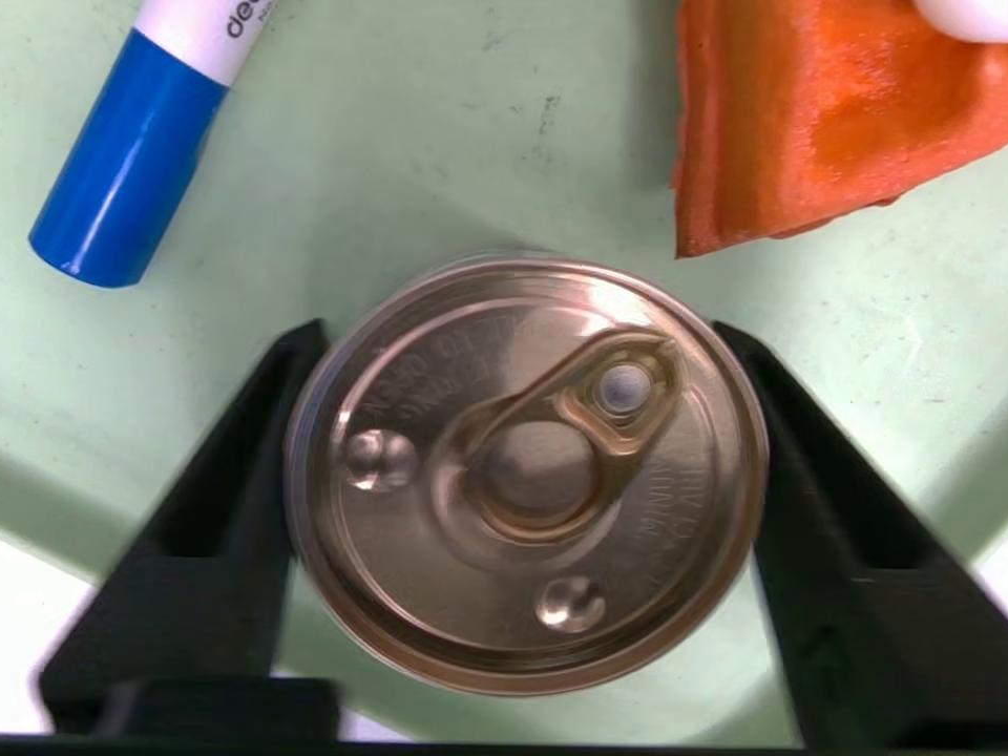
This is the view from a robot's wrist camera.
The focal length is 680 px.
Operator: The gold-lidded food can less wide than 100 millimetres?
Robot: Yes.
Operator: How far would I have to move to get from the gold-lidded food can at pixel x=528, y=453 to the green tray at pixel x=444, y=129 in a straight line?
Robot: About 57 millimetres.
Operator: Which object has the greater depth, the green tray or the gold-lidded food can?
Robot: The green tray.
